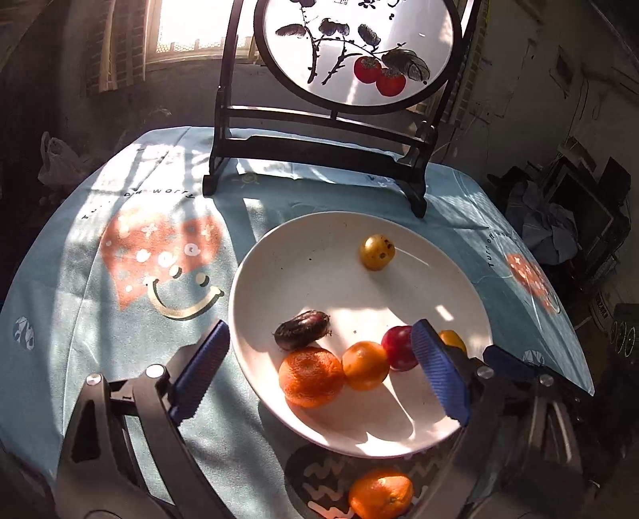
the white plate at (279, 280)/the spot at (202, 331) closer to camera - the spot at (202, 331)
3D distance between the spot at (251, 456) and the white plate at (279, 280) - 6.3 in
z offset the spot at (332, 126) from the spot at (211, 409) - 7.9 in
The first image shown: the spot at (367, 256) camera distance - 10.2 in
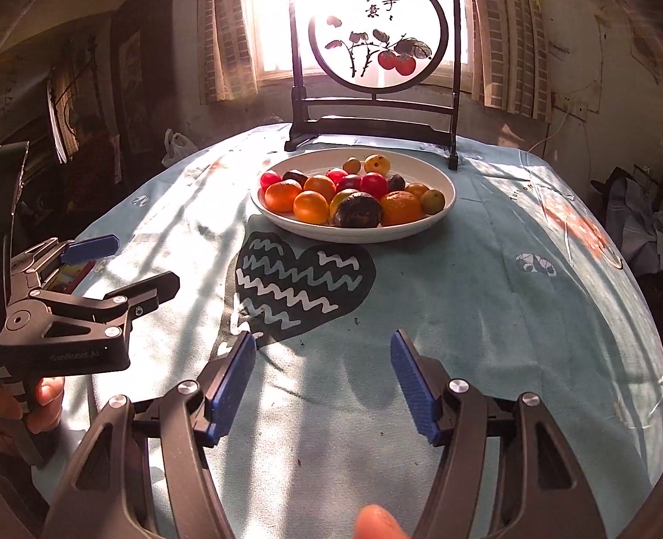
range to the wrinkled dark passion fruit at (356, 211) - 8.8 in
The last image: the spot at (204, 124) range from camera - 50.3 in
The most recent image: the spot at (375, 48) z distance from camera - 15.1 in
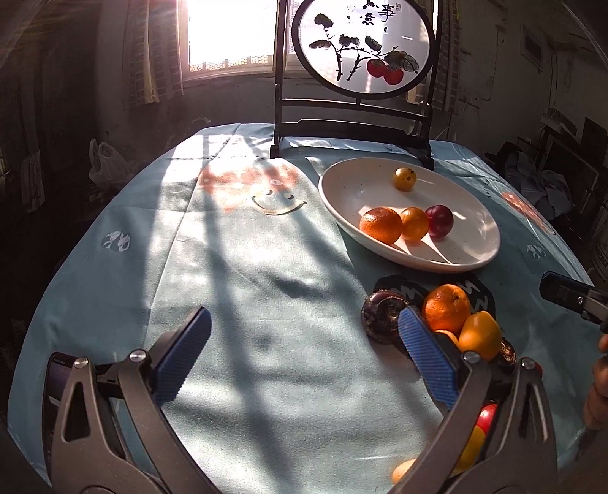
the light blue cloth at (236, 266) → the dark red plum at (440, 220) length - 9.0 in
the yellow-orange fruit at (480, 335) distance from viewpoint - 4.7 in
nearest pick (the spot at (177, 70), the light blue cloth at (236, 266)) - the light blue cloth at (236, 266)
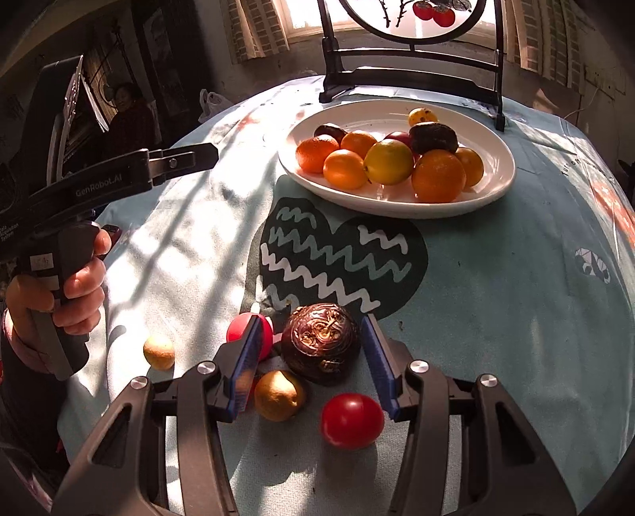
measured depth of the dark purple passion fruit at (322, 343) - 4.7 in
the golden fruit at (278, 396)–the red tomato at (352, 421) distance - 1.5 in
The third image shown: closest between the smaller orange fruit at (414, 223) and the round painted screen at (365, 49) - the smaller orange fruit
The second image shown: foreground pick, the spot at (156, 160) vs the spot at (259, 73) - the spot at (259, 73)
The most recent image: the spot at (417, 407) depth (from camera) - 2.5 in
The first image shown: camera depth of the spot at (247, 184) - 13.4 in
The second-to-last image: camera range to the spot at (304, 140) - 20.6 in
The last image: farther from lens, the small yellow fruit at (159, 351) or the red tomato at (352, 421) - the small yellow fruit
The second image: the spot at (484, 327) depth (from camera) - 7.1 in
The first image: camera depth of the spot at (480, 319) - 8.6 in
